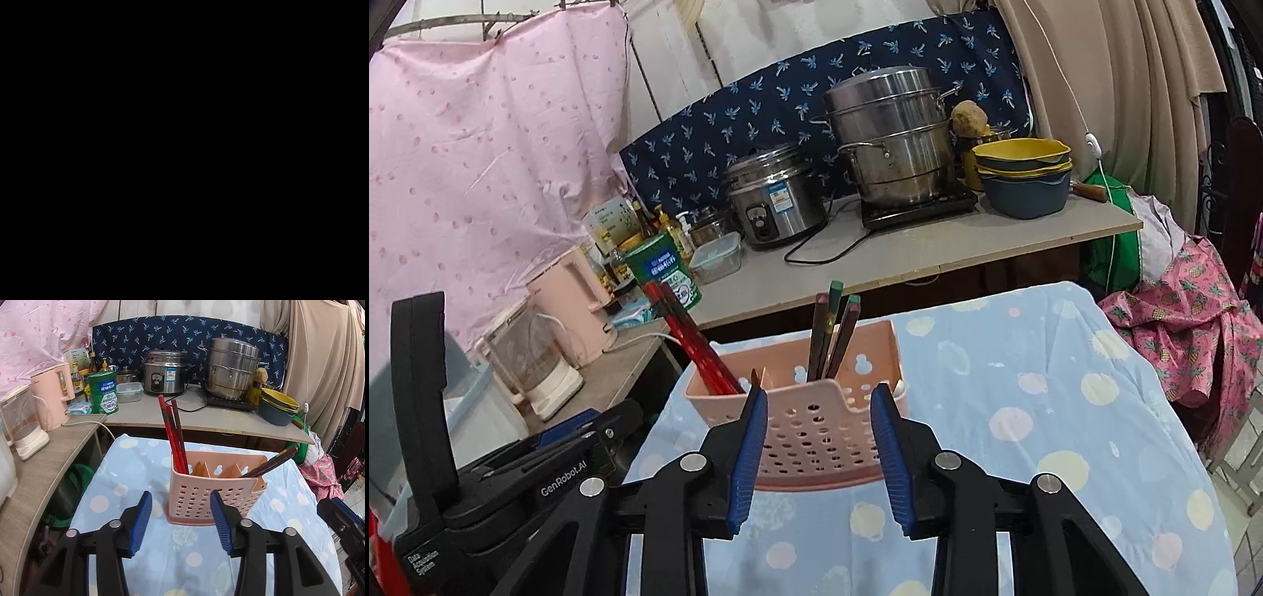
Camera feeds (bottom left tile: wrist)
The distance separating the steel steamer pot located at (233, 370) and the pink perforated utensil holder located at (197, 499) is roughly 0.64 metres.
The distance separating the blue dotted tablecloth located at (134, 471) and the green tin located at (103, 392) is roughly 0.38 metres.
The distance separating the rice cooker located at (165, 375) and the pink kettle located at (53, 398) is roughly 0.54 metres.
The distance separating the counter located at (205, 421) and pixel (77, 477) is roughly 0.61 metres.
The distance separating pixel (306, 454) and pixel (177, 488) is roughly 0.94 metres.
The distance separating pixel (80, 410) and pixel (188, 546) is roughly 0.67 metres.
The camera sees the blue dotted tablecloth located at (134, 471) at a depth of 0.39 metres.
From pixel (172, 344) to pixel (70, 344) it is 0.69 metres.
